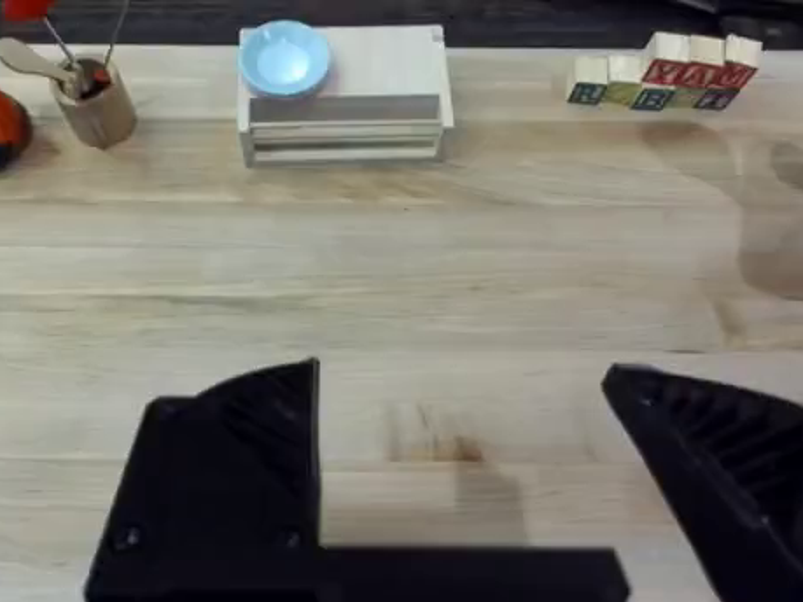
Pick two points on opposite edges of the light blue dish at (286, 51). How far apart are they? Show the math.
Actual size ~ 7.8 cm
Opposite edges: (238, 59), (329, 59)
Size in the image = 329 - 238 = 91 px
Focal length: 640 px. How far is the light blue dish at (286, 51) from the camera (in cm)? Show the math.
Depth = focal length * actual size / size in the image = 640 * 7.8 / 91 = 54.9 cm
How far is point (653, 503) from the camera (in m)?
0.485
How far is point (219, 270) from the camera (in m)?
0.555
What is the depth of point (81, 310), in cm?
54.2
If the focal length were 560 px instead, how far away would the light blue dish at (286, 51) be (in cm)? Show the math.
Depth = focal length * actual size / size in the image = 560 * 7.8 / 91 = 48.0 cm
